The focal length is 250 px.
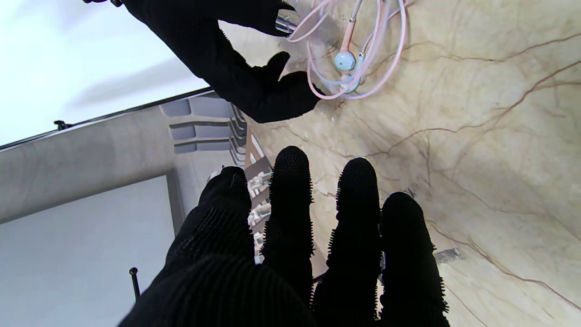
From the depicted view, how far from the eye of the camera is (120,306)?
1.746 feet

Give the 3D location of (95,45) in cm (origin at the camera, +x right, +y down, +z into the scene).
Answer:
(-95.5, -64.1, 124.4)

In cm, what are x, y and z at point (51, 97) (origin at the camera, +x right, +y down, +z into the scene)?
(-126.6, -40.7, 133.1)

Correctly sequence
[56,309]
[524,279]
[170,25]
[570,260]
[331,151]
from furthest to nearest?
[56,309]
[331,151]
[170,25]
[524,279]
[570,260]

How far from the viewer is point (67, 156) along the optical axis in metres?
0.82

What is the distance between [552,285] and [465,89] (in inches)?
4.35

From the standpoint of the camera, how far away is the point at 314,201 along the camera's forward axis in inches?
18.20

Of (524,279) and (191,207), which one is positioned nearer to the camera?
(524,279)

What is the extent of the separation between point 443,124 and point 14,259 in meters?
0.92

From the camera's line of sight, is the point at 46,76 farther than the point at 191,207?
Yes

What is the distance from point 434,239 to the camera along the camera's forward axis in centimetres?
19.5

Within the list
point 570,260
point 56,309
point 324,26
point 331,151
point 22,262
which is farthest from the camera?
point 22,262

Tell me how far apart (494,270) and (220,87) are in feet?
0.76

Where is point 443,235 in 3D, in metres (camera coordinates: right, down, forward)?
(0.120, 0.047, 0.185)

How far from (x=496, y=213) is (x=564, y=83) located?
0.07m

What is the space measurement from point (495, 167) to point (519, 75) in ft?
0.16

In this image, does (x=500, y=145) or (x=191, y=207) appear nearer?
(x=500, y=145)

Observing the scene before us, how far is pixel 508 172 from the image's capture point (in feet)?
0.41

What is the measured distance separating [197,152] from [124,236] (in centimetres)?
33.6

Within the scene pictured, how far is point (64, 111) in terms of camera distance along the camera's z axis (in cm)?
139.9

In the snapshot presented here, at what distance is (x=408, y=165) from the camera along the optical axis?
19.4cm

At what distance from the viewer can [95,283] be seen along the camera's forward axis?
1.846ft

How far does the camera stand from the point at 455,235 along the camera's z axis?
0.17m
